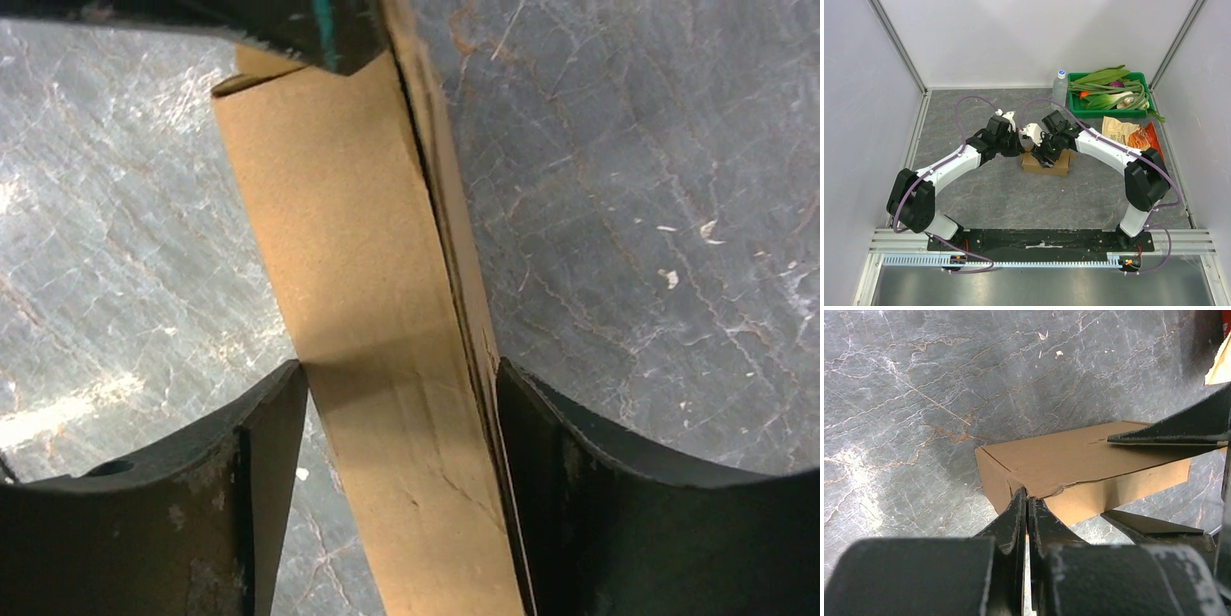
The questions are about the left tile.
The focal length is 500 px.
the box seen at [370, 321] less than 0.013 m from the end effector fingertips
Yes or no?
no

